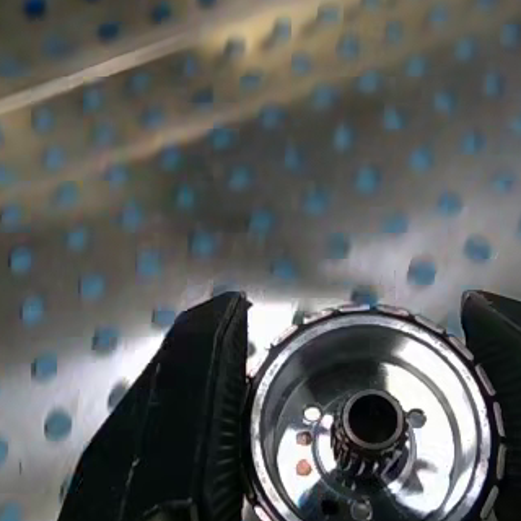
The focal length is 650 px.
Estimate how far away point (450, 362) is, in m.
0.086
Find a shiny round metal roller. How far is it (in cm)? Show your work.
Pixel: (376, 453)
Endpoints: (248, 442), (500, 442)
Size in the image = 500 - 248 = 252 px
Physical size ≈ 3.2 cm
Distance = focal length * physical size / size in the image = 650 * 3.2 / 252 = 8.3 cm
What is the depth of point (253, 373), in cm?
8.8
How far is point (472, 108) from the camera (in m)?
0.170
